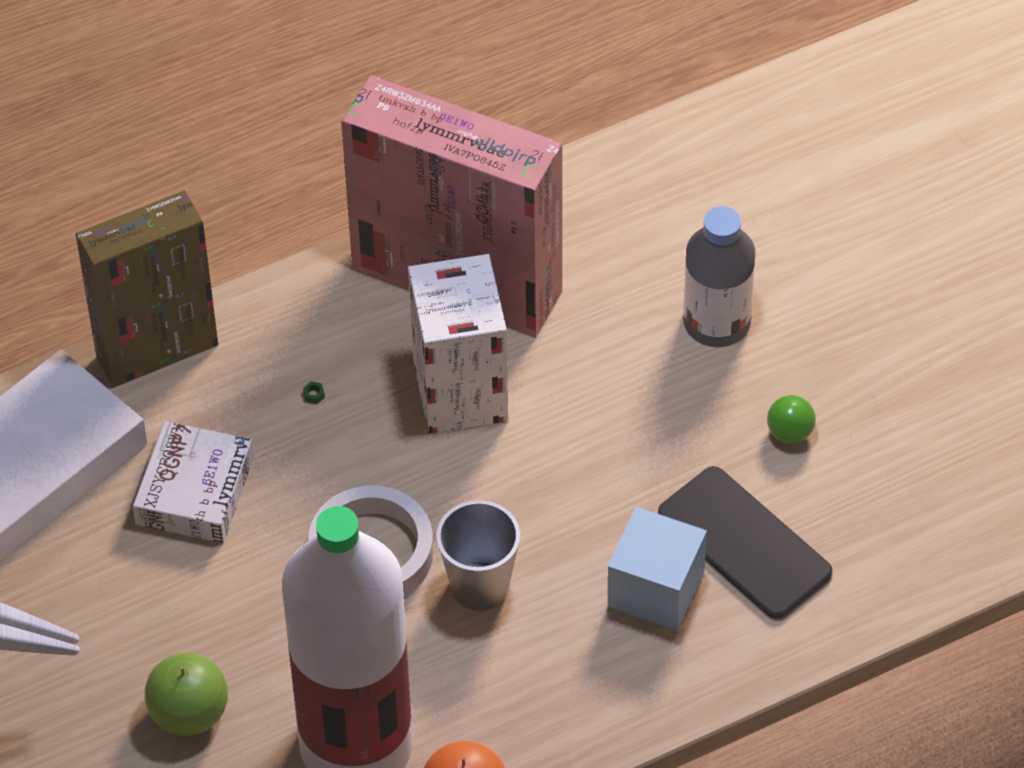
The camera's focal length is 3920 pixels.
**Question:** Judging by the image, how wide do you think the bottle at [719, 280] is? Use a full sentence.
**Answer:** The physical width of the bottle at [719, 280] comes out to 0.06 m.

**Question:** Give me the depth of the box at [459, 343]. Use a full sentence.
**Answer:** The box at [459, 343] sits 3.11 m from the camera.

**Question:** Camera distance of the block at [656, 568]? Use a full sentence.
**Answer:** The scene depth at the block at [656, 568] is 3.06 m.

